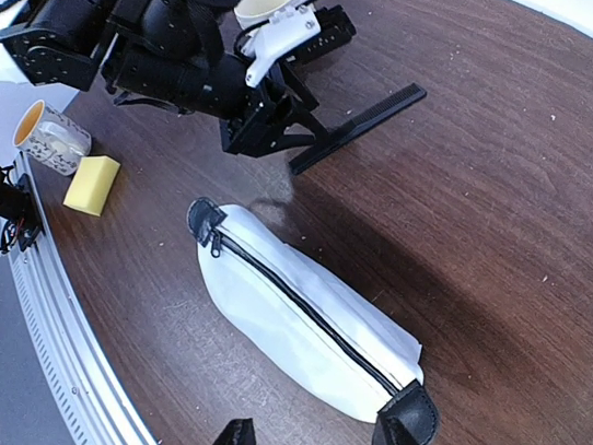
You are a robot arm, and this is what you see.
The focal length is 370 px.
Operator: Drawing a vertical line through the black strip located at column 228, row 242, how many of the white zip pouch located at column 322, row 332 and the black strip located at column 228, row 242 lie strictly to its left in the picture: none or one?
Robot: none
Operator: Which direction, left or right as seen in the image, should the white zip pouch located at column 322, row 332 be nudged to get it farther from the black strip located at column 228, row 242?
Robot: right
